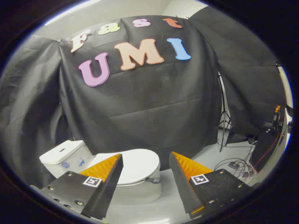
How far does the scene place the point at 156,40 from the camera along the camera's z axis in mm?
728

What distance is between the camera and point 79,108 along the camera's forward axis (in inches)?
30.71

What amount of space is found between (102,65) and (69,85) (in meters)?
0.398

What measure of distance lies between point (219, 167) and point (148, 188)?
671mm

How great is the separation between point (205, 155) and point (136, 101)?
94.3cm

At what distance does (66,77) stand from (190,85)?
1.176 m

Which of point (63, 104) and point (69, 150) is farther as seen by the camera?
point (63, 104)

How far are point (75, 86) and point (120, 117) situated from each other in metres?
0.571

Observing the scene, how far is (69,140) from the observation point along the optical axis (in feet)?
2.183

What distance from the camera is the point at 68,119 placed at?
69.9 cm

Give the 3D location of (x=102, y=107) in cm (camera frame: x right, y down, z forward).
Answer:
(-39.8, -4.4, 80.0)

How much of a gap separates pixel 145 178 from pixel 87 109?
0.779 m

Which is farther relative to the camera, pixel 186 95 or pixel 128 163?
pixel 186 95

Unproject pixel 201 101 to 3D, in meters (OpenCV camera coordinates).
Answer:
(0.459, -0.112, 0.814)

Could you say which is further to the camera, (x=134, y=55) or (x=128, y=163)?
(x=134, y=55)

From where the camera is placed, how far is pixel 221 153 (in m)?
0.785

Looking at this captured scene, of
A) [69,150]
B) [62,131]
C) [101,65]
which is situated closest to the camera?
[69,150]

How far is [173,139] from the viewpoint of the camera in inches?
33.66

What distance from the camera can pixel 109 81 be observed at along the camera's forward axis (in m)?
0.770

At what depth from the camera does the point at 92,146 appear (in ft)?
2.737

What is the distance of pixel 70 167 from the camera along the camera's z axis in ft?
1.313

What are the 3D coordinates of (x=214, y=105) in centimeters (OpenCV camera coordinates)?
(65.8, -8.1, 88.0)

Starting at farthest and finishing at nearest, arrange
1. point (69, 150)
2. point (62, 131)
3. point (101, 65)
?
point (101, 65) > point (62, 131) > point (69, 150)
